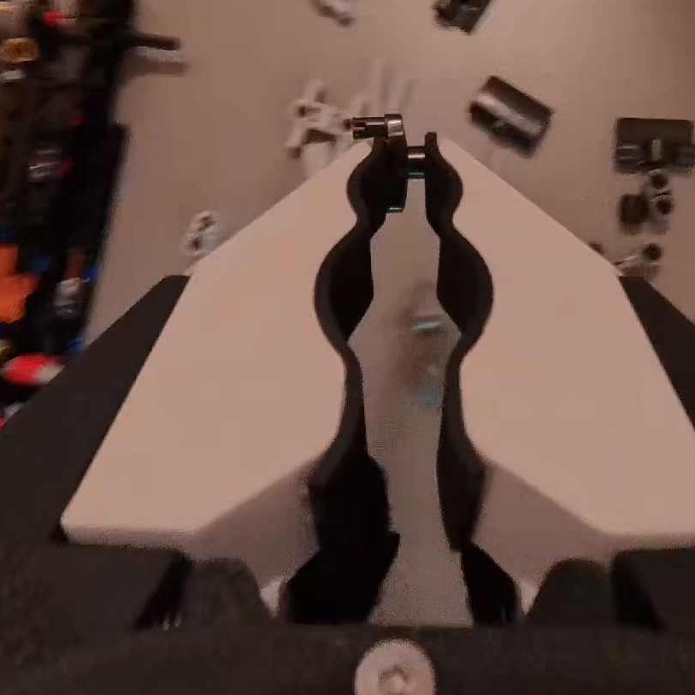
**Question:** Quick one: depth of pixel (368, 519)? Tell me briefly.
**Answer:** Along the camera's viewing axis, pixel (368, 519) is 228 millimeters out.

**Question:** What distance is pixel (29, 98) from the camera at? Tell me briefly.
**Answer:** The distance from the camera to pixel (29, 98) is 214 millimeters.

**Question:** What's the camera's distance to pixel (562, 187)? Tell me briefly.
**Answer:** Relative to the camera, pixel (562, 187) sits at a depth of 209 millimeters.

**Question:** Roughly how much farther back than pixel (456, 659) is pixel (436, 213)? Tell me briefly.
**Answer:** Compared with pixel (456, 659), pixel (436, 213) is farther from the lens by 66 millimeters.

**Question:** What depth does the camera see pixel (142, 628) at? Tell me briefly.
**Answer:** The z-distance from the camera to pixel (142, 628) is 64 millimeters.

**Question:** Taking depth into account, what's the distance between pixel (29, 98) and pixel (142, 628)? Tell me briefly.
**Answer:** The distance from pixel (29, 98) to pixel (142, 628) is 200 millimeters.

